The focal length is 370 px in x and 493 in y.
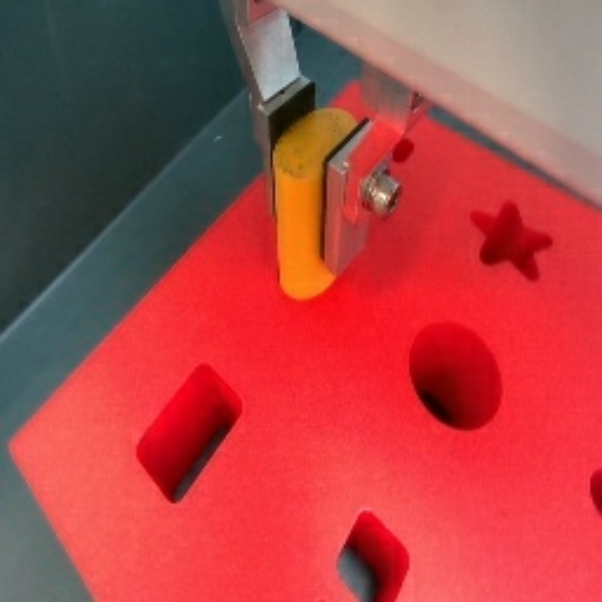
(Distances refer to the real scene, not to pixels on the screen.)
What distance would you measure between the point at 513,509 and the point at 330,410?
64mm

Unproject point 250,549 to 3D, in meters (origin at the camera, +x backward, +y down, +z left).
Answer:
(-0.116, 0.059, 0.014)

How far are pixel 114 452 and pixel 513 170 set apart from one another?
21.3 centimetres

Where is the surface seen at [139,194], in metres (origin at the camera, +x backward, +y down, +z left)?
(-0.260, -0.057, 0.110)

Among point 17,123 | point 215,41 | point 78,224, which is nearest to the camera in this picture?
point 17,123

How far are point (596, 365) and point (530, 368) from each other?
2.7 centimetres

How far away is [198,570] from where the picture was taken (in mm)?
113

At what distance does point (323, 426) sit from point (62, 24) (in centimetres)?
21.5

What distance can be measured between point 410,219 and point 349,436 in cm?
8.9

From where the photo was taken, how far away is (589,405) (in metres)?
0.136

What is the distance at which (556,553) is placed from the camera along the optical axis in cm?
11.2

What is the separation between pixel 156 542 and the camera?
4.57 inches

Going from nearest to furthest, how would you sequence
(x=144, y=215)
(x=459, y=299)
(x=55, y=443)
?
(x=55, y=443) → (x=459, y=299) → (x=144, y=215)

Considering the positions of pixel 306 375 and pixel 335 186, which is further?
pixel 306 375

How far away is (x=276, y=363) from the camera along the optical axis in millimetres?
146

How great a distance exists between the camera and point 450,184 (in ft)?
0.618

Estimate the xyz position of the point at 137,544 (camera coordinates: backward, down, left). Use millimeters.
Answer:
(-115, 58, 50)

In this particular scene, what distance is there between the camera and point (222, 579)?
11.2 centimetres

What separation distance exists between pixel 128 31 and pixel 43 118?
6.8 cm

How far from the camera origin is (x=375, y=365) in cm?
14.4

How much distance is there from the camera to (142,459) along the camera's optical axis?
0.132 metres

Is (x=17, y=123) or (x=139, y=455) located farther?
(x=17, y=123)

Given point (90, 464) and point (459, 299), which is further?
point (459, 299)
